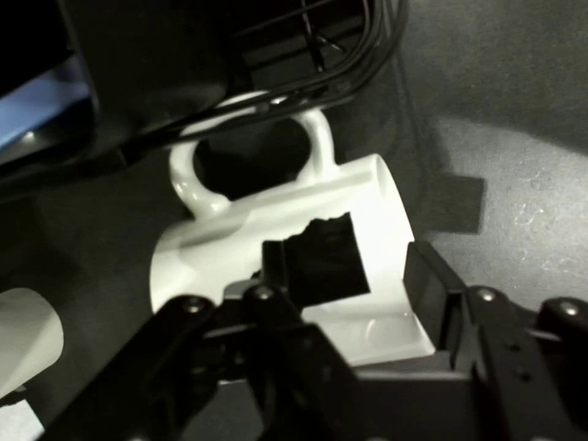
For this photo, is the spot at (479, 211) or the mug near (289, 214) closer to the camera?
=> mug near (289, 214)
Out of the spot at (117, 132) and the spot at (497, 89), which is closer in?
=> spot at (117, 132)
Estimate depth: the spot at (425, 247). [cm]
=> 16.2
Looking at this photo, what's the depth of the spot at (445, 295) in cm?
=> 13.6
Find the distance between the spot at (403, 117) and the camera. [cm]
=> 23.0
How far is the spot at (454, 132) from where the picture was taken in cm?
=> 22.5
